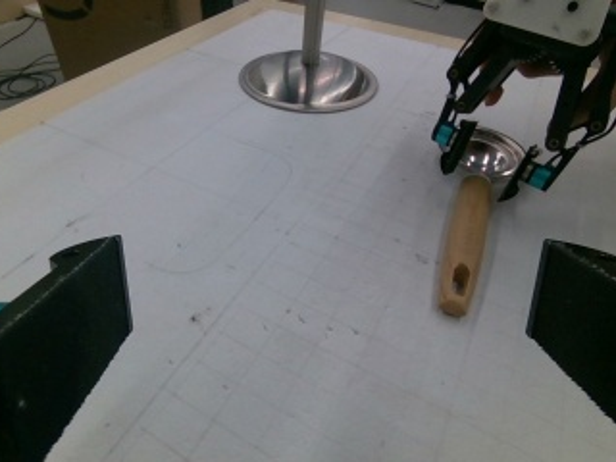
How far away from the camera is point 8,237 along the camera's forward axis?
0.259 metres

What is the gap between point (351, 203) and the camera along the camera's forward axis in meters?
0.311

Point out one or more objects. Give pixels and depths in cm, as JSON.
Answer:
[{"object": "small metal bowl", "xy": [489, 153], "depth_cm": 35.1}]

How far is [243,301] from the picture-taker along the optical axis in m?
0.240

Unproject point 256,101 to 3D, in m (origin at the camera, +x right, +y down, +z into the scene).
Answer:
(-0.051, -0.129, 0.412)

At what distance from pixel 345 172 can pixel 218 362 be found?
0.187m

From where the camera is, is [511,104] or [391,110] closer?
[391,110]

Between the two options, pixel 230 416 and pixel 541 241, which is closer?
pixel 230 416

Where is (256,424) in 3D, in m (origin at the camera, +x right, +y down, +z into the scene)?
(-0.024, 0.089, 0.191)

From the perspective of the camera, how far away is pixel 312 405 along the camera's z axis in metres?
0.200

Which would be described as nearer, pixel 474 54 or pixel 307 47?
pixel 474 54

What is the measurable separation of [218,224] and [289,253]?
5.4 centimetres

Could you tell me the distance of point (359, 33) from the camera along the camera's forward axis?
572 millimetres

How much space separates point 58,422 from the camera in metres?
0.067

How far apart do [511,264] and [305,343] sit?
0.150m

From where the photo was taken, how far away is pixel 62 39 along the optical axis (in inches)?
56.00

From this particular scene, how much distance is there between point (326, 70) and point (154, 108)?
18.4 cm

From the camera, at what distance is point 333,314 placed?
23.8cm
